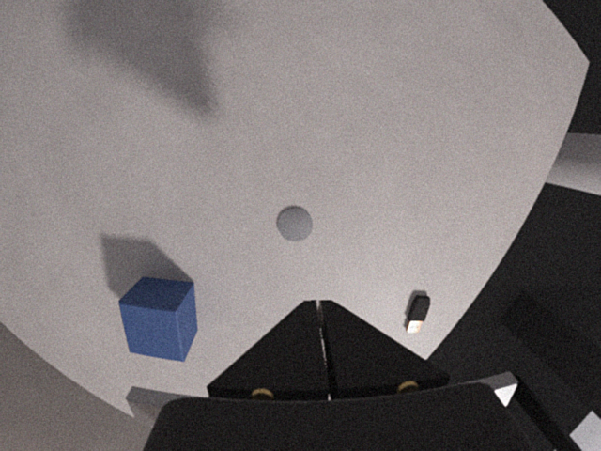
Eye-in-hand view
Relative to the camera, the plug at 418,313 is deeper than the cube at 160,318 by 53 mm.
The actual distance between the cube at 160,318 and the plug at 418,313 is close to 202 mm.
Judging by eye, the coin at 295,225 is 216 mm from the camera.
Relative to the camera, the point at 102,13 sits at a depth of 164 mm.
Along the optical axis, the point at 555,292 is offset behind the point at 381,32 by 1138 mm.
Between the point at 0,387 and the point at 321,25, the greater distance from the camera belongs to the point at 0,387.
The depth of the point at 491,108 is 201 mm.
The distance of the point at 491,108 from the coin at 295,225 is about 189 mm.
